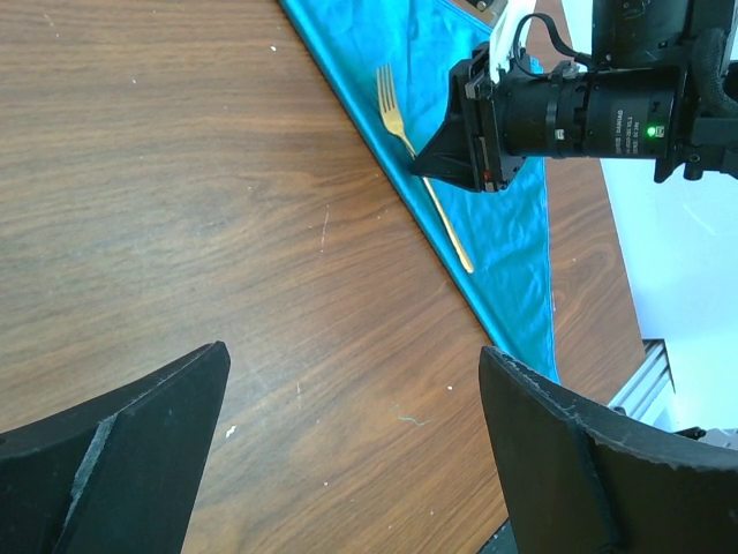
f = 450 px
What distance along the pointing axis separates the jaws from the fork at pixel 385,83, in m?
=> ~0.327 meters.
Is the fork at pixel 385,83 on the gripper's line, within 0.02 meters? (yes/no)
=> No.
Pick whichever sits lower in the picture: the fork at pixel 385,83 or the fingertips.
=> The fingertips.
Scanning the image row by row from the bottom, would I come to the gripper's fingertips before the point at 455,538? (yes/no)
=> No.
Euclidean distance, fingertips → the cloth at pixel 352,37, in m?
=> ~0.342 meters.
